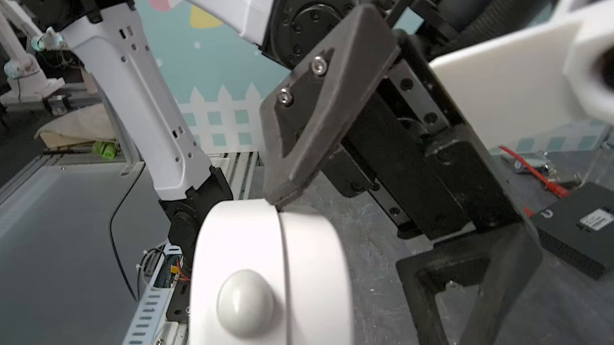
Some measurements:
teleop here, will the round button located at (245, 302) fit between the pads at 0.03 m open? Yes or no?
yes

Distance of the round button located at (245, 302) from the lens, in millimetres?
71 mm

